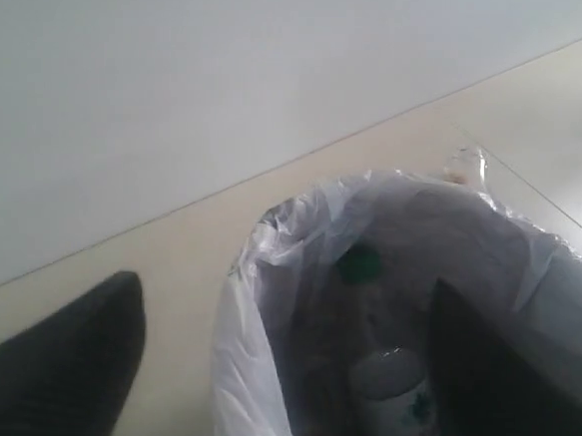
Question: How far off is the surface at (328, 197) from whoever took this picture?
Answer: 13.4 inches.

Question: How far does the camera sit from the surface at (512, 308)?
Answer: 14.1 inches.

Question: Tell me the distance from the camera to the surface at (546, 29).
Answer: 32.3 inches.

Question: The surface at (476, 100) nearer to the lens than the surface at (249, 1)? (yes/no)
Answer: No.

Question: distance the surface at (512, 308) and the surface at (511, 52)
Answer: 23.7 inches.

